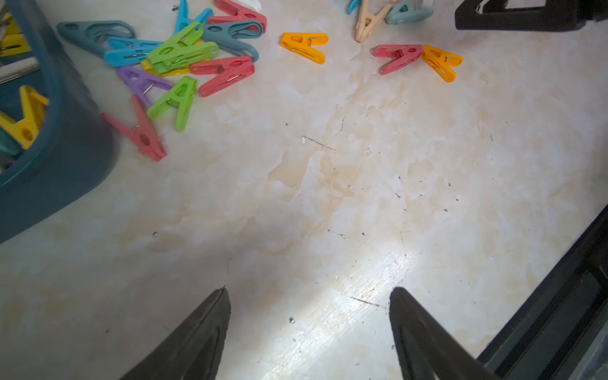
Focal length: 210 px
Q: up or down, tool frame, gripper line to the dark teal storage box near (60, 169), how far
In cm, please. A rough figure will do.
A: 4 centimeters up.
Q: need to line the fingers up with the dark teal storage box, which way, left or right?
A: The dark teal storage box? left.
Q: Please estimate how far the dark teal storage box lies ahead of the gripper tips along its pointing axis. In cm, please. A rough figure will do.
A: Close to 5 centimeters.
